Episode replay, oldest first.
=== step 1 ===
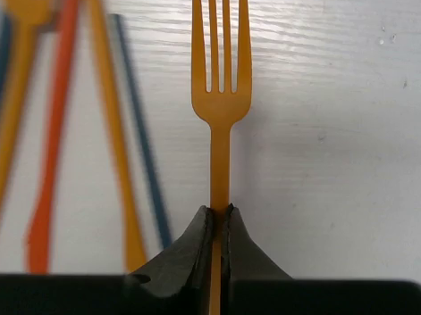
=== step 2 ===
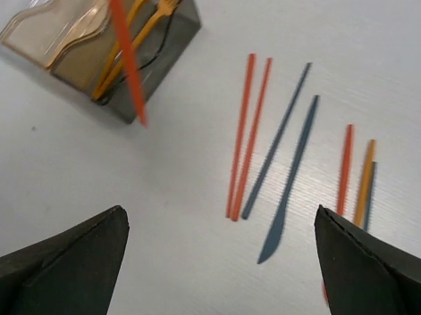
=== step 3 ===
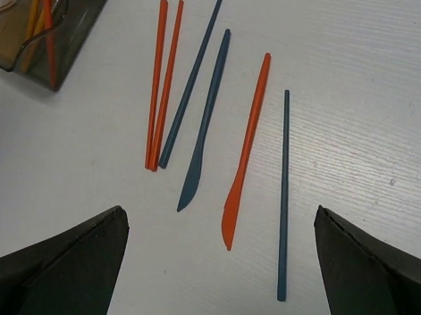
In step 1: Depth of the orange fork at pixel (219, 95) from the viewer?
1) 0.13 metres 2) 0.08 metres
1
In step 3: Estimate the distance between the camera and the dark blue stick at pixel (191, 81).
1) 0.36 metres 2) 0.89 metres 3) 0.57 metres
1
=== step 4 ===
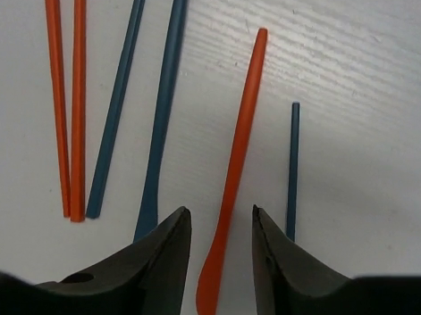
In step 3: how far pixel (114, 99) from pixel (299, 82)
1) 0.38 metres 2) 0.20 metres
2
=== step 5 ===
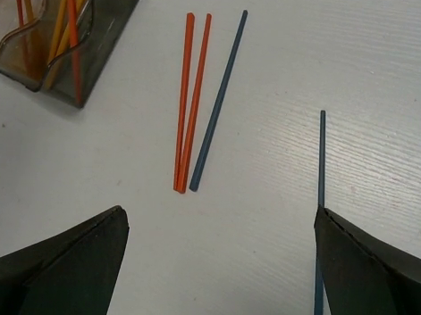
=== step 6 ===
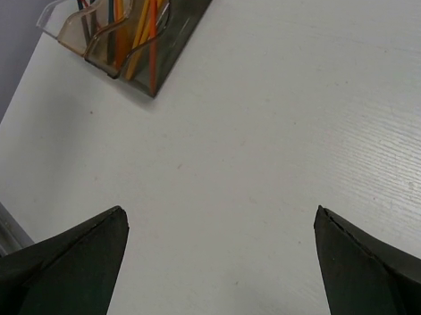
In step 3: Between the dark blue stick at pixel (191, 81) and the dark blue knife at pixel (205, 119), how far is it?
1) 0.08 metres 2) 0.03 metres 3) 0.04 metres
3
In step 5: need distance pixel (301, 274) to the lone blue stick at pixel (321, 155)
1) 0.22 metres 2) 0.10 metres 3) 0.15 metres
2
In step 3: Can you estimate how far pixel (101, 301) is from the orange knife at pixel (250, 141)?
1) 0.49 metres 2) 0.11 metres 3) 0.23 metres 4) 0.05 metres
3
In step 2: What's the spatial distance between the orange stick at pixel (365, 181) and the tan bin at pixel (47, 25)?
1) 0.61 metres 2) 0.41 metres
2
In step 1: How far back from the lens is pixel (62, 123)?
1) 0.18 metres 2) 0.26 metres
1
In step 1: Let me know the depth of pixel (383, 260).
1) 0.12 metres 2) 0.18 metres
2
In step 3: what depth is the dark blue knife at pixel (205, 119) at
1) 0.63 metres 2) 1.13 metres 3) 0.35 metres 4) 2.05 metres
3
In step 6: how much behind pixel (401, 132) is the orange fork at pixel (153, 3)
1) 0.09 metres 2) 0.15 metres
2
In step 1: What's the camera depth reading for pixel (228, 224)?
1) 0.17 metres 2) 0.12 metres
2
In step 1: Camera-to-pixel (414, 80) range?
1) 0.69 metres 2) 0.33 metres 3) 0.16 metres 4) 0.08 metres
3
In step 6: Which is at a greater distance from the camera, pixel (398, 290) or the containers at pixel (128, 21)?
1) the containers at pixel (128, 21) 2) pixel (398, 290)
1
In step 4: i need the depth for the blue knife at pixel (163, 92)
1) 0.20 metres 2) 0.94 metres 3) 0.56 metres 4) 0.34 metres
1
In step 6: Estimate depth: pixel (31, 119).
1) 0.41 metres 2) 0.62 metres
2
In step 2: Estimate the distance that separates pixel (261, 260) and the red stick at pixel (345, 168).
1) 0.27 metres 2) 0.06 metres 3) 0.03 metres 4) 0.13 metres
4
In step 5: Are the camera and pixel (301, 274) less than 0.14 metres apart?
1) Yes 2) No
2
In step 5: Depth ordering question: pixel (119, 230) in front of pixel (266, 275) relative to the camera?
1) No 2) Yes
2
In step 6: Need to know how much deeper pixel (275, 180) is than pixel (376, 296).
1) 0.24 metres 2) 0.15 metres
1
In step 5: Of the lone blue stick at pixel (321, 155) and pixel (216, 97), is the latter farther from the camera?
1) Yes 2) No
1
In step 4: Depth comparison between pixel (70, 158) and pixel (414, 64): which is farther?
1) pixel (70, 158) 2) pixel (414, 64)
1
